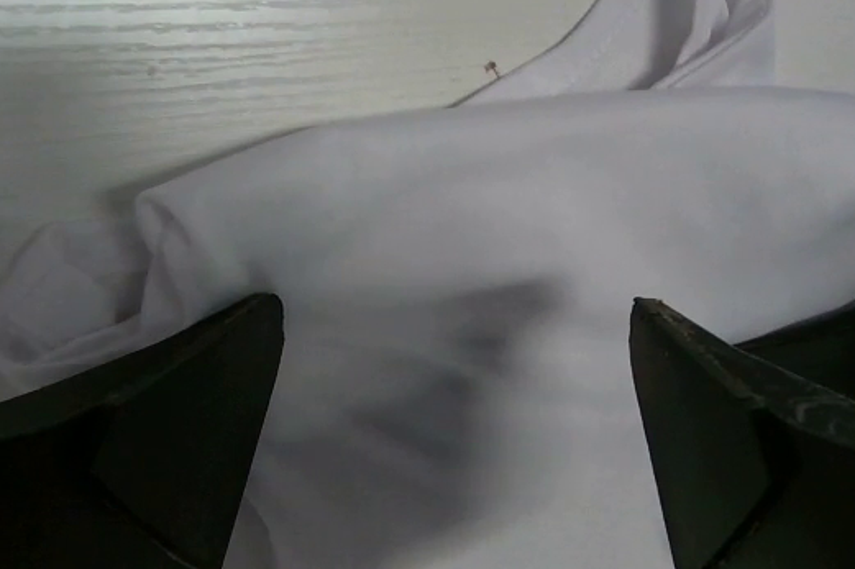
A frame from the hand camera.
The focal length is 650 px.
Input: I want to know the distance between the gripper fingertips and the white cloth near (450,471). Give it in m.
Output: 0.072
